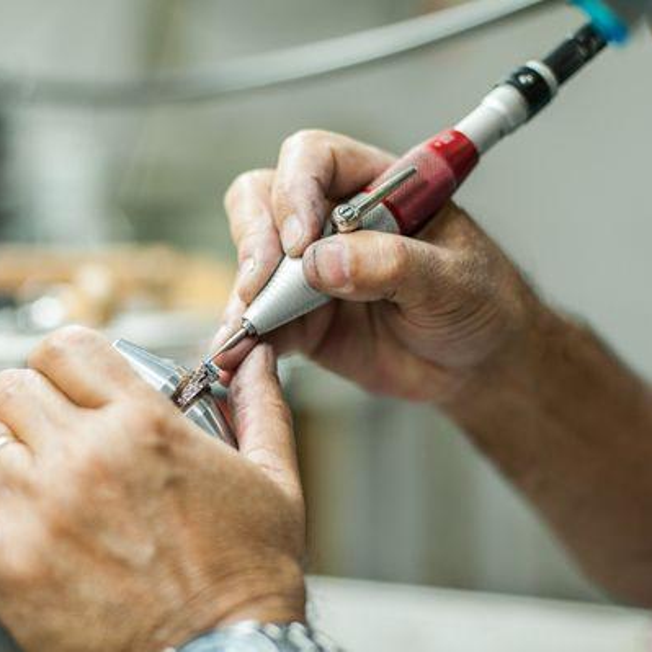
Let me know the length of the rotary handpiece tool. (in cm) No need to be exact. Just the number.
Answer:
18
Camera-to-rotary handpiece tool range (cm)? No need to be exact. Just the number.
Answer:
43
